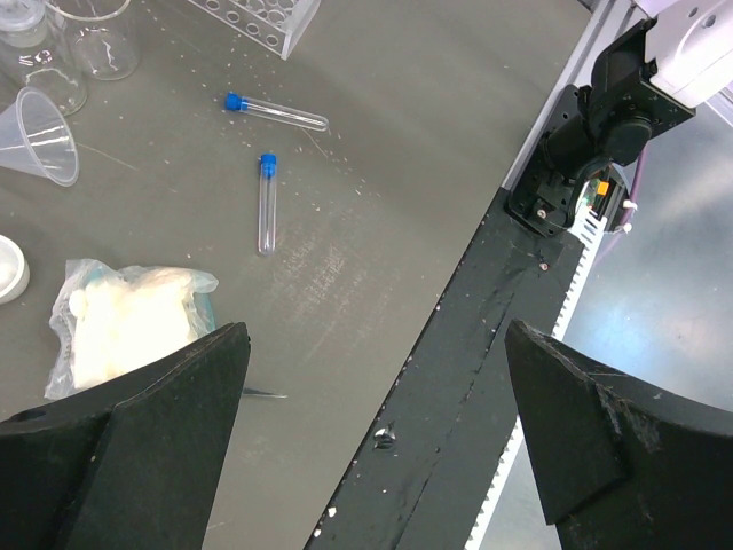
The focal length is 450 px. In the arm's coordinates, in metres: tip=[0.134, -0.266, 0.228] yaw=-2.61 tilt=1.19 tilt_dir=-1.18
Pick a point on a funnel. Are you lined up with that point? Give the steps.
Funnel: at (37, 142)
Where the gripper would land if lowered vertically: (285, 376)
Error right in the image ~ -0.176 m
Error up in the image ~ 0.141 m
Image right, in the arm's axes = (cos(yaw), sin(yaw)) = (cos(-2.61), sin(-2.61)) = (-0.862, -0.507)
Image up, in the arm's axes = (-sin(yaw), cos(yaw)) = (0.507, -0.862)
Move = error right * image right + error up * image up = -0.176 * (-0.862, -0.507) + 0.141 * (0.507, -0.862) = (0.223, -0.032) m
Target = tip + move = (0.134, -0.266) + (0.223, -0.032) = (0.357, -0.298) m
Distance to move = sqrt(0.223**2 + (-0.032)**2) = 0.225 m
Lined up (within 0.02 m)? 0.225 >= 0.02, so no
